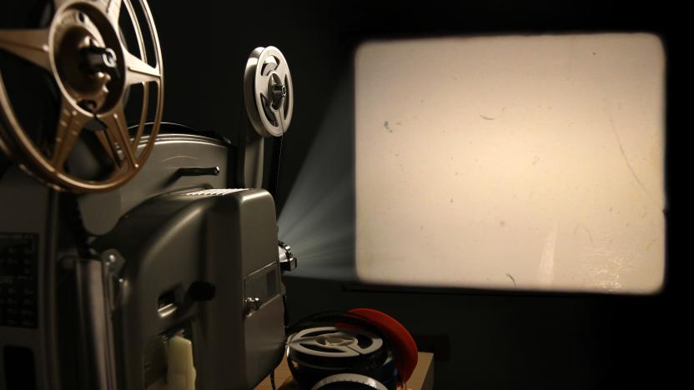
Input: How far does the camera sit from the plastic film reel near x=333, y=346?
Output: 57.0cm
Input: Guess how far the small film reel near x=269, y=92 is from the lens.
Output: 63.2cm
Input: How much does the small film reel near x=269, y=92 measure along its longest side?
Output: 7.5cm
